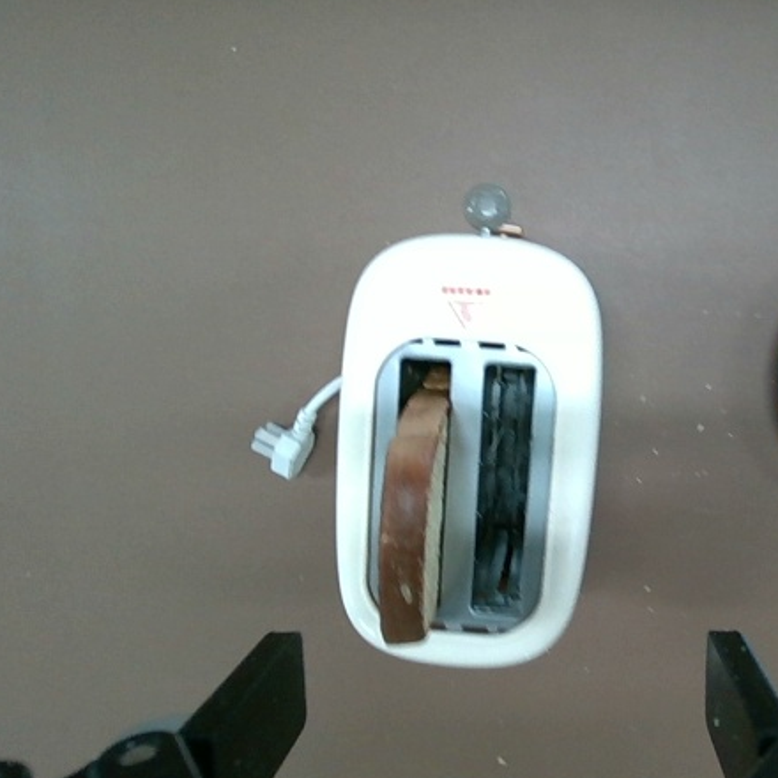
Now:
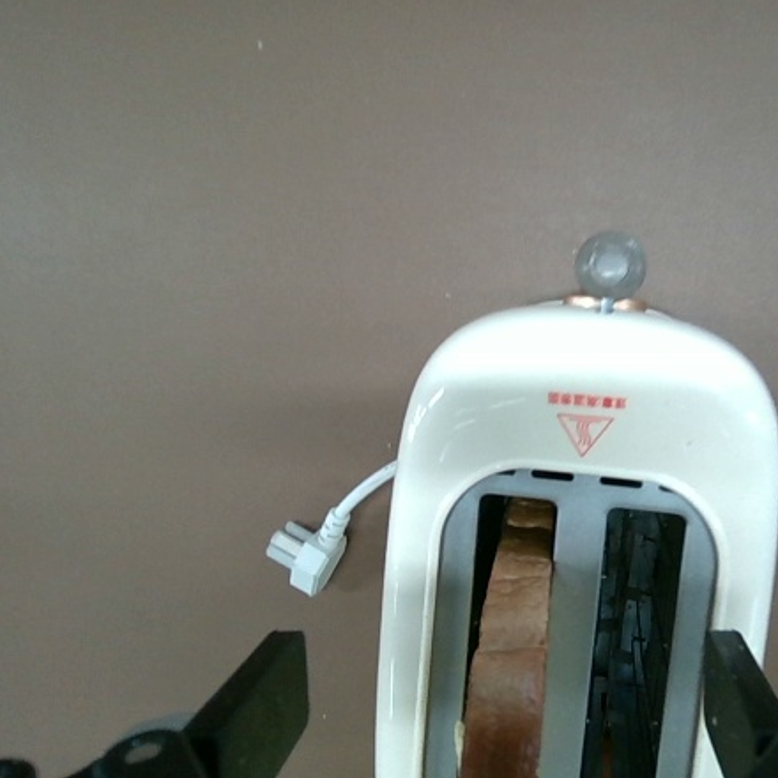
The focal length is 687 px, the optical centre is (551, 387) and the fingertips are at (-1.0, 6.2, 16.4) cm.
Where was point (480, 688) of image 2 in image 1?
[394, 450]
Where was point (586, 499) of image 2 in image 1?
[469, 358]
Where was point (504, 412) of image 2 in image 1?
[413, 301]
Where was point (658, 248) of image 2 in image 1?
[547, 203]
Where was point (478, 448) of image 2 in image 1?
[397, 325]
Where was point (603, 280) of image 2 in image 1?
[483, 217]
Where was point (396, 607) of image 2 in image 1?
[347, 433]
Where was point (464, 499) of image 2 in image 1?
[389, 361]
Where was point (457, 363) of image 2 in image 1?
[380, 270]
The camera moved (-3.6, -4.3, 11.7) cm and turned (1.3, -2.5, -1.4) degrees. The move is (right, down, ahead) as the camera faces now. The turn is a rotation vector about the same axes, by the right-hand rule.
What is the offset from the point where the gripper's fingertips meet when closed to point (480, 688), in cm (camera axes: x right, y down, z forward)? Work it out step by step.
Same point in image 1: (394, 450)
Lens distortion: small
Without the rotation = (394, 450) rotated by (-1.3, 2.5, 1.4) degrees = (423, 462)
Shift in y = 462 - 688 = -226 px
Pixels from centre = 462 - 387 = 75 px
Depth = (focal length × move down - pixels from centre × move ahead) / shift = (687 × (-4.3) - 75 × 11.7) / (-226) = (-2954.1 - 877.5) / (-226) = -3831.6 / (-226) = 17.0 cm
Right of the camera = (x - centre x) × depth / focal length = (480 - 551) × 17.0 / 687 = -1.8 cm
Down from the camera = (y - centre y) × depth / focal length = (688 - 387) × 17.0 / 687 = 7.4 cm
From the fingertips = (right, down, depth) - fingertips = (-1.8, 7.4, 17.0) - (-1.0, 6.2, 16.4) = (-0.8, 1.2, 0.6) cm
Between the fingers? maybe
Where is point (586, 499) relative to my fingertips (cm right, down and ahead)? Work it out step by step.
Same point in image 1: (469, 358)
Lens distortion: small
Without the rotation = (469, 358) rotated by (-1.3, 2.5, 1.4) degrees = (500, 372)
Shift in y = 372 - 499 = -127 px
Pixels from centre = 372 - 387 = -15 px
Depth = (focal length × move down - pixels from centre × move ahead) / shift = (687 × (-4.3) - (-15) × 11.7) / (-127) = (-2954.1 - (-175.5)) / (-127) = -2778.6 / (-127) = 21.9 cm
Right of the camera = (x - centre x) × depth / focal length = (586 - 551) × 21.9 / 687 = 1.1 cm
Down from the camera = (y - centre y) × depth / focal length = (499 - 387) × 21.9 / 687 = 3.6 cm
From the fingertips = (right, down, depth) - fingertips = (1.1, 3.6, 21.9) - (-1.0, 6.2, 16.4) = (2.1, -2.6, 5.5) cm
Between the fingers? no
